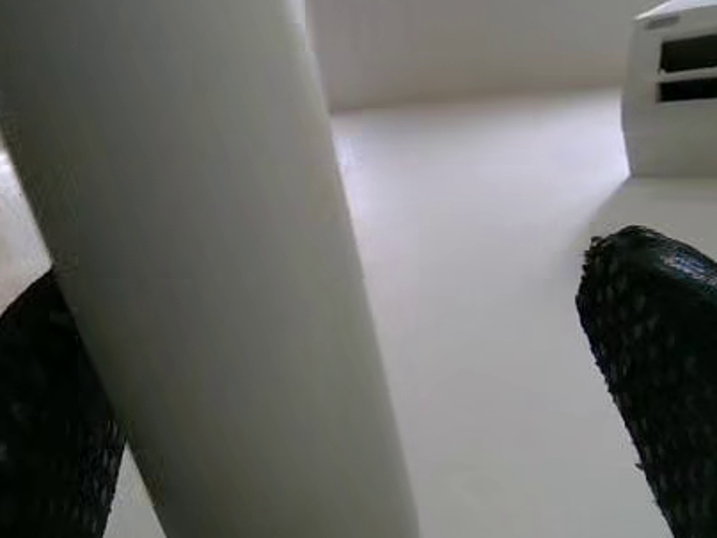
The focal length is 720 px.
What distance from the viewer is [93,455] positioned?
0.070m

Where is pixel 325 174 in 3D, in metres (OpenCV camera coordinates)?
(-0.003, -0.009, 0.068)

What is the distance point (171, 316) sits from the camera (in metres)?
0.067

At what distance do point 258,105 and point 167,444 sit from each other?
1.44 inches

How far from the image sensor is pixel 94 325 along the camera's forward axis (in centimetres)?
7.0

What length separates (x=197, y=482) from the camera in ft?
0.250

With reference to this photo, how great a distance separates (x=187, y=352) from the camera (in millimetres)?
68

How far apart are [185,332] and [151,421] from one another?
12 millimetres

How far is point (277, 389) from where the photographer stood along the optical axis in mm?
71

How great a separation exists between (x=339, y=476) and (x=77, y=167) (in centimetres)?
4.2

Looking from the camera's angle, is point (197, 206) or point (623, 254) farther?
point (623, 254)

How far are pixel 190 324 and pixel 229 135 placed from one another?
1.8 centimetres

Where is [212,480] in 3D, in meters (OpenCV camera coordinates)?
(-0.016, 0.022, 0.076)

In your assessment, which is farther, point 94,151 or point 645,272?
point 645,272

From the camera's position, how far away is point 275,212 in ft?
0.211

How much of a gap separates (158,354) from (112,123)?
2.3cm

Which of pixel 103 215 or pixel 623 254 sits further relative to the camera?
pixel 623 254

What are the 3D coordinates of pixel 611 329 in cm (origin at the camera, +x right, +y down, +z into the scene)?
(3.1, 0.7, 9.2)

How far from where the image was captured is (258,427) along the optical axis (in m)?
0.073

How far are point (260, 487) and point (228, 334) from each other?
0.062 feet

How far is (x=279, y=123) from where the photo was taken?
6.3 centimetres
